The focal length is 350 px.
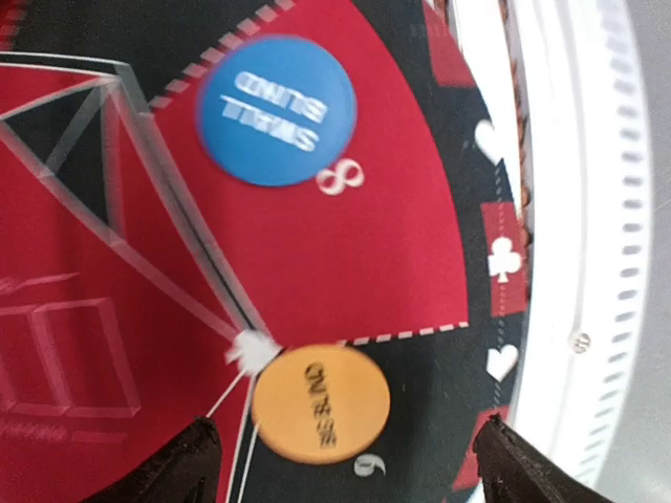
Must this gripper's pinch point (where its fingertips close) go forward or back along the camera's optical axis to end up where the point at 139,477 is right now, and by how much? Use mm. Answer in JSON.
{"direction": "back", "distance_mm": 36}

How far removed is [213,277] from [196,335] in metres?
0.022

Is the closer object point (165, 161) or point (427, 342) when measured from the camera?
point (165, 161)

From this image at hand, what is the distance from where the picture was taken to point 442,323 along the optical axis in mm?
120

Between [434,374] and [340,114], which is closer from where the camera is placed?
[340,114]

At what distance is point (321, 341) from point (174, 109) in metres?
0.091

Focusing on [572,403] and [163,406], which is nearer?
[163,406]

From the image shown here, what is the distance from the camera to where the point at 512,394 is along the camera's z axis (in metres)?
0.130

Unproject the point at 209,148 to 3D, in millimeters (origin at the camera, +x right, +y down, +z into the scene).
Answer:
(-42, -35, 100)

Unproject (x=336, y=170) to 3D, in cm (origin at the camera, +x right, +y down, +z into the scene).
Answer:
(-0.3, -2.8, 10.7)

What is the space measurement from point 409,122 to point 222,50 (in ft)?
0.217

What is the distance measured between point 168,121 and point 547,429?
203 millimetres

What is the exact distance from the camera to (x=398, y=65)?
0.341 ft

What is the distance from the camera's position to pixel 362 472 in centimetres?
12.7

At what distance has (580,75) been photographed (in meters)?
0.115

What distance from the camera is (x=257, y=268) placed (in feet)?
0.358

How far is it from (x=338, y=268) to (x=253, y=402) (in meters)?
0.057

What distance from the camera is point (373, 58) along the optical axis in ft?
0.336

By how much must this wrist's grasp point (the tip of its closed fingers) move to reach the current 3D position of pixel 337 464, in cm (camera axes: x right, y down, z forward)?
(-0.4, 2.8, 3.1)

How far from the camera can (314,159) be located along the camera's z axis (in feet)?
0.338

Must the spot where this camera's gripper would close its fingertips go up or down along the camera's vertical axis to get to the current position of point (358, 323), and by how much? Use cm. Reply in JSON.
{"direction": "up", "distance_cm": 3.2}

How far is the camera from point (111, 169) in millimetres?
97

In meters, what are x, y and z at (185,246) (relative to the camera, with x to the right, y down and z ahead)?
(-0.051, -0.005, 0.105)

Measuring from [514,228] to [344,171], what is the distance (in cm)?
6.5

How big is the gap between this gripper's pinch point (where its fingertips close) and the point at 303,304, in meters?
0.045
